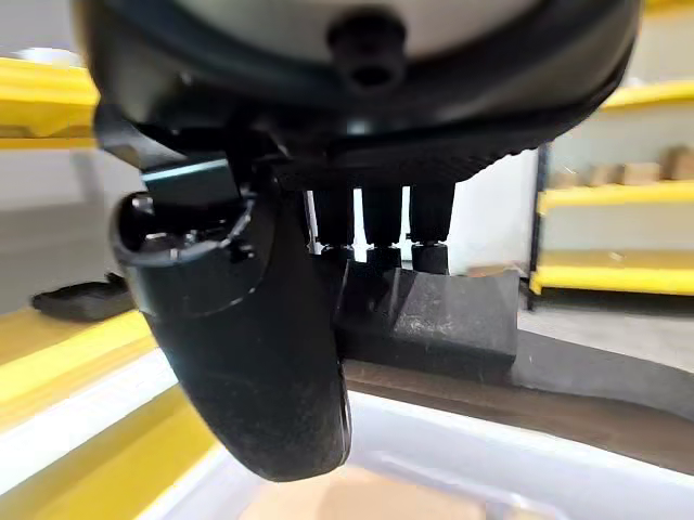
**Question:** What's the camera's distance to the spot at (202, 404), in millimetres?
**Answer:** 76 mm.

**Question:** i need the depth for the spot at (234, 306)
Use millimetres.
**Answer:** 63 mm.

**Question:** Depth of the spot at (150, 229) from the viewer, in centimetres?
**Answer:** 6.4 cm.

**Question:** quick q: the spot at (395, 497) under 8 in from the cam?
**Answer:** No.

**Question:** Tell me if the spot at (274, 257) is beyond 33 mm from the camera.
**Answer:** Yes.

